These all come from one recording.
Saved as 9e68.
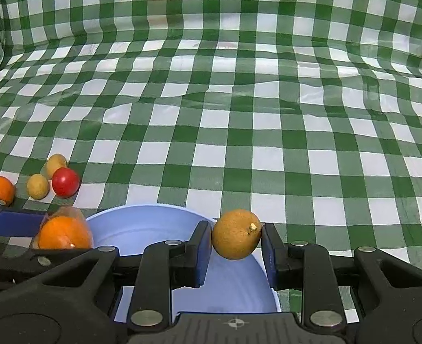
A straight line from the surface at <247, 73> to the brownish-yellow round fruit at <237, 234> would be 32.2cm long.
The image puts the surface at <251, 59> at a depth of 42.4cm.
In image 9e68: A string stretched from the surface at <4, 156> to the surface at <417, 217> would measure 49.2cm.
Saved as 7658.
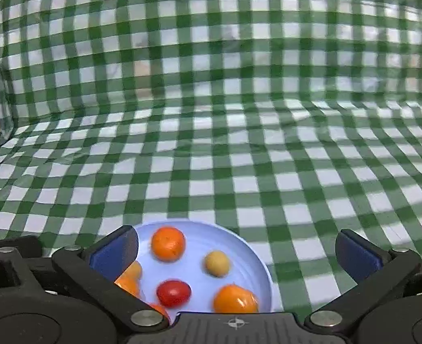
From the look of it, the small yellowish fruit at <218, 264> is 30.2cm from the camera.
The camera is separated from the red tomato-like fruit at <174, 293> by 27.0cm.
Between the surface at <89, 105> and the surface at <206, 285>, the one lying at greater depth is the surface at <89, 105>.
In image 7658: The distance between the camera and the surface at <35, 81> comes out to 57.9cm.
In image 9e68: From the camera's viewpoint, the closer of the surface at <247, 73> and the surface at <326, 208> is the surface at <326, 208>.
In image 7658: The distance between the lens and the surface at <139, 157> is 48.8cm.
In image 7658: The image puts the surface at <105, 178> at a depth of 45.2cm.
